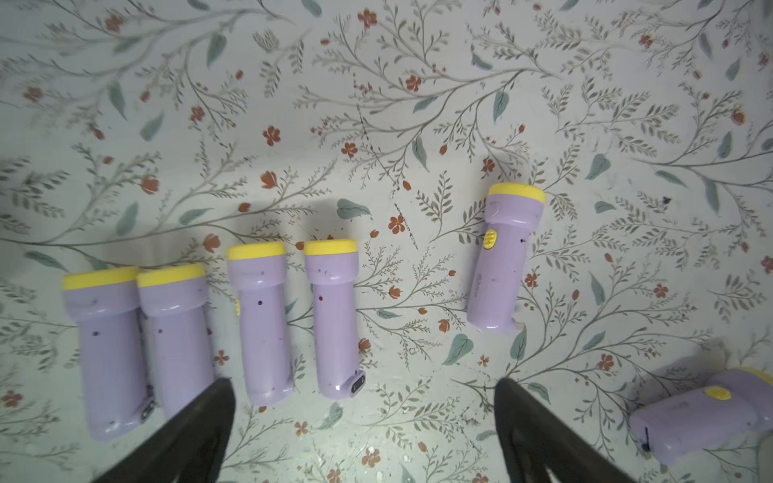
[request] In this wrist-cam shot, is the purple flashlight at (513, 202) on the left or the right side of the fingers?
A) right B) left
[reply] A
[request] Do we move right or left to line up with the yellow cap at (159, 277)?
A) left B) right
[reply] A
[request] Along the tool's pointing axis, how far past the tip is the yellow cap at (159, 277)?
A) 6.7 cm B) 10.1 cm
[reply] B
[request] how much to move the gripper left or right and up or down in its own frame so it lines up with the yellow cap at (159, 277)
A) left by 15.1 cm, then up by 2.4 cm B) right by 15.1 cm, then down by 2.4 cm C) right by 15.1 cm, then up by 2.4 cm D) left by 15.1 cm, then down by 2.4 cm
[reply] D
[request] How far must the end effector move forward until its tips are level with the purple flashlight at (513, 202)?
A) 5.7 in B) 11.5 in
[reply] A
